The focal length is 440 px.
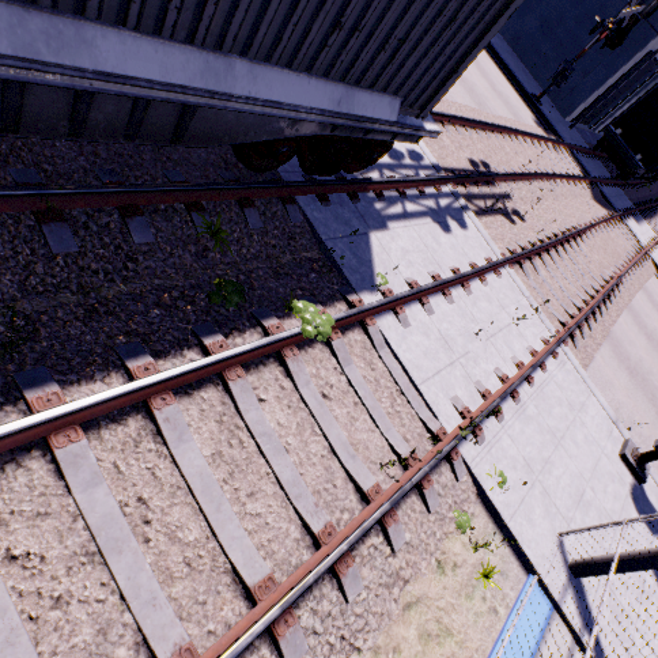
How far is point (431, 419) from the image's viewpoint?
5703 mm

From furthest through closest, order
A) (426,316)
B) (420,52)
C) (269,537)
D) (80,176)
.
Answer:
(426,316) → (420,52) → (80,176) → (269,537)

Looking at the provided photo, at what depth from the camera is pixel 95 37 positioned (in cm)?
322

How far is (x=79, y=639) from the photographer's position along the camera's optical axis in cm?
272

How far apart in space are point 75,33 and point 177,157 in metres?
2.48

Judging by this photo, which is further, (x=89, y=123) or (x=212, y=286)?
(x=212, y=286)

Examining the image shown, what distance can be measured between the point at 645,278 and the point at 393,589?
19.6m

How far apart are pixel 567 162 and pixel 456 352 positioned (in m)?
17.9

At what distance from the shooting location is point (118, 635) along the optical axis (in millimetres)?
2842

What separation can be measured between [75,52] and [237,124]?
1.74m

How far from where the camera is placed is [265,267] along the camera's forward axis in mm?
5642

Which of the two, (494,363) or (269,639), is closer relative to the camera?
(269,639)

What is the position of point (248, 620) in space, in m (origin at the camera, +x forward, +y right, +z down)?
(3.18, -0.62, 2.24)

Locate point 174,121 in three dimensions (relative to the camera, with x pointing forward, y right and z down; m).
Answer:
(4.22, -1.42, -1.90)

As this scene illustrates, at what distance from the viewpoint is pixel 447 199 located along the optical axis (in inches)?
387

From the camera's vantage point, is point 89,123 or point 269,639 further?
point 89,123

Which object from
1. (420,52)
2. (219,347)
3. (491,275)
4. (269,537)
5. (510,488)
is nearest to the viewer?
(269,537)

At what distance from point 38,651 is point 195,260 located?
3.70 meters

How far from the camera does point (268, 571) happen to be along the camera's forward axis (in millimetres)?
3479

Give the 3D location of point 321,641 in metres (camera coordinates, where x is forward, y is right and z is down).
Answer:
(3.56, -0.06, 2.70)

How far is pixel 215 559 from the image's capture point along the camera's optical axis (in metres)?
3.43

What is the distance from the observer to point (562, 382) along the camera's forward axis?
8.52 metres

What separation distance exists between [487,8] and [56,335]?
19.7 feet
